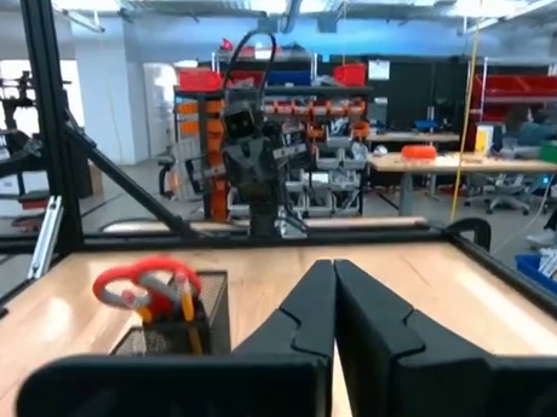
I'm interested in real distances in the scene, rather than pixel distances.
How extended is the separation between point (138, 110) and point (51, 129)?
15.029 feet

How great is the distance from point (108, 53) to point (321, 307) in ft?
17.71

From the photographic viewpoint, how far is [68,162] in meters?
0.70

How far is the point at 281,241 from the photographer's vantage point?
0.74 m

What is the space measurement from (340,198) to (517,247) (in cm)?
147.9

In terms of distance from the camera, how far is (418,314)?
0.07m

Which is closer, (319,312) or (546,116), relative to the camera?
(319,312)

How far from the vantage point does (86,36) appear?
469.2 cm

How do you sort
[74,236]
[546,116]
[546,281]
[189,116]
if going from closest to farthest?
[74,236] < [546,281] < [189,116] < [546,116]

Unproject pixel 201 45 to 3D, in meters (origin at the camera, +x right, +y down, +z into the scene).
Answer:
(-0.950, -2.026, 4.884)

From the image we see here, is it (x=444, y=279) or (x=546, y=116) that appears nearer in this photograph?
(x=444, y=279)

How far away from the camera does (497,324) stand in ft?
1.54

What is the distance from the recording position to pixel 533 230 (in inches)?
122.67

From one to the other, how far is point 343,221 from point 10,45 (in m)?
5.00

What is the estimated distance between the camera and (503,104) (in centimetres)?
406.5

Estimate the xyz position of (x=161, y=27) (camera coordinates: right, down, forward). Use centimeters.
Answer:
(-142.4, -221.8, 481.8)

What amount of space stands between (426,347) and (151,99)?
5.38 m

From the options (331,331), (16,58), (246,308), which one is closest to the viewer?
(331,331)

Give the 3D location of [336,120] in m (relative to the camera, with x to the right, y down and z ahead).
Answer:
(0.333, -0.509, 2.255)

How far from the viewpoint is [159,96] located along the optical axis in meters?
5.00

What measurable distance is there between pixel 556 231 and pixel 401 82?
8.697 feet

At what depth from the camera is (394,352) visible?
0.06 meters

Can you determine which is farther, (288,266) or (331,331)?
(288,266)
